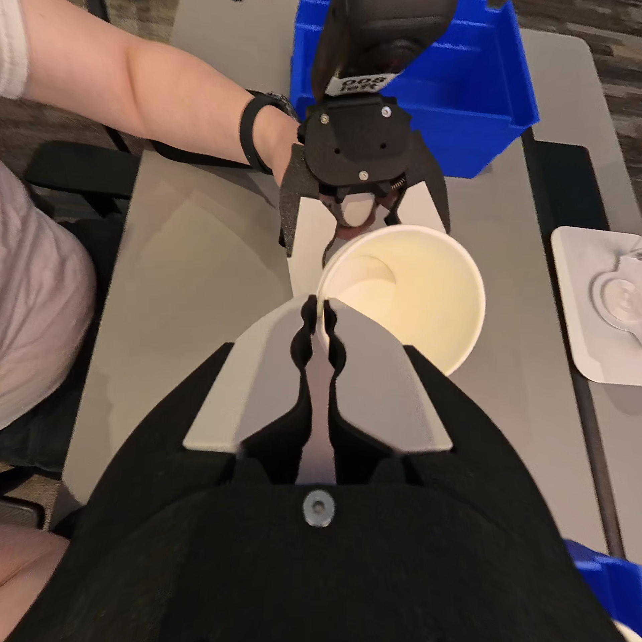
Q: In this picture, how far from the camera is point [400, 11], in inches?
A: 4
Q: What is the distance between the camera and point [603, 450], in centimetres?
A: 32
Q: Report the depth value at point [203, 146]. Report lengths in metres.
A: 0.30
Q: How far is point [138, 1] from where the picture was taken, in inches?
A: 55
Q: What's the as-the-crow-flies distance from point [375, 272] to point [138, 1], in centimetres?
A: 223
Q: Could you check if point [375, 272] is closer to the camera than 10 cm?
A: no
